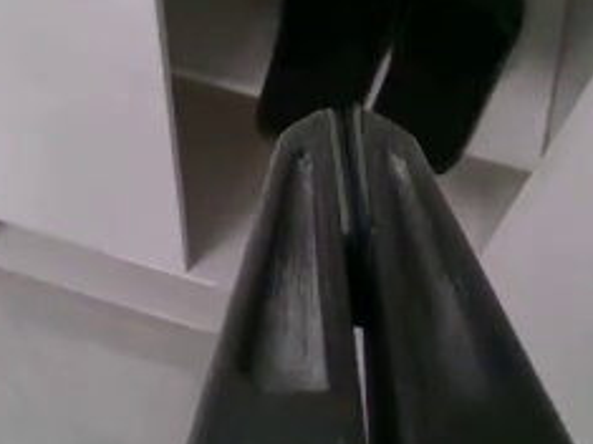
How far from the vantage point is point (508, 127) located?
2.294ft

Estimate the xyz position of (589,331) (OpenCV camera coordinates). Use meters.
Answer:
(0.195, 0.073, 0.562)

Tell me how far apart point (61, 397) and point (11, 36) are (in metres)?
0.51

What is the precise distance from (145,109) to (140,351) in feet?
1.46

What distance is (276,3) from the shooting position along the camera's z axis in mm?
713

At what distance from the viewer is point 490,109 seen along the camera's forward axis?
707mm

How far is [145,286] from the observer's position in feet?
3.26

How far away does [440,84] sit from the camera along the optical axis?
687mm

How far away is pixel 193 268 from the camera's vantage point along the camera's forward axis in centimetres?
87.3

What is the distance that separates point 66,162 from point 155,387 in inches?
13.76

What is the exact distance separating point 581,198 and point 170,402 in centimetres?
59.1

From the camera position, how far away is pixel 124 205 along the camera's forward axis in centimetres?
77.3

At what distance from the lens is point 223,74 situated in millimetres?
688

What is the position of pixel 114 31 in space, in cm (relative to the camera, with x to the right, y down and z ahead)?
(-12.1, -12.7, 54.8)

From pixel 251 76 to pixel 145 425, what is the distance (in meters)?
0.46

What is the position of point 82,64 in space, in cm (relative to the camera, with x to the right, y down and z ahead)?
(-15.4, -11.4, 59.1)

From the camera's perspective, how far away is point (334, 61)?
691mm

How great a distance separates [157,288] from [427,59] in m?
0.46
